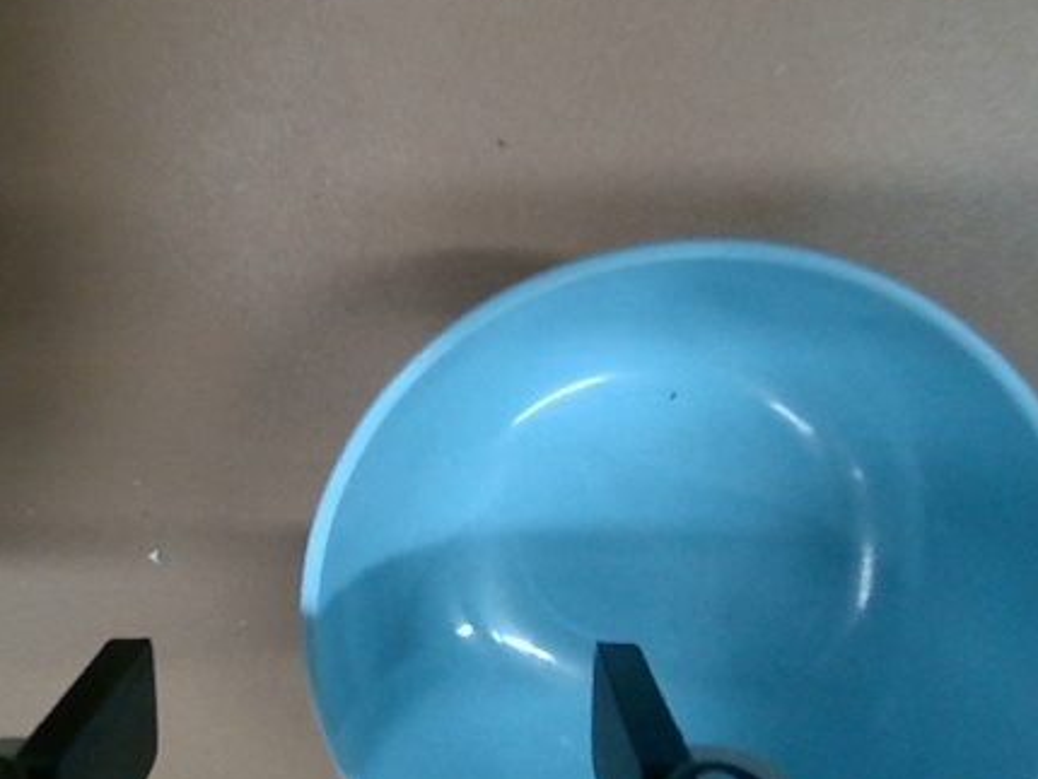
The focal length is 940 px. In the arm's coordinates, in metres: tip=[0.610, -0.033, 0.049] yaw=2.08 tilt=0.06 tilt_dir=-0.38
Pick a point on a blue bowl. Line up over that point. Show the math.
Blue bowl: pixel (710, 567)
Going straight down, the gripper lands at: (382, 665)
Error right in the image ≈ 0.070 m
Error up in the image ≈ 0.009 m
Image right, in the arm's axes = (cos(yaw), sin(yaw)) = (cos(2.08), sin(2.08)) = (-0.487, 0.873)
Image up, in the arm's axes = (-sin(yaw), cos(yaw)) = (-0.873, -0.487)
Move = error right × image right + error up × image up = 0.070 × (-0.487, 0.873) + 0.009 × (-0.873, -0.487) = (-0.042, 0.057) m
Goal = tip + move = (0.610, -0.033) + (-0.042, 0.057) = (0.568, 0.024) m
Distance to move = √((-0.042)² + 0.057²) = 0.071 m
Lined up already (within 0.02 m)? 0.071 ≥ 0.02, so no
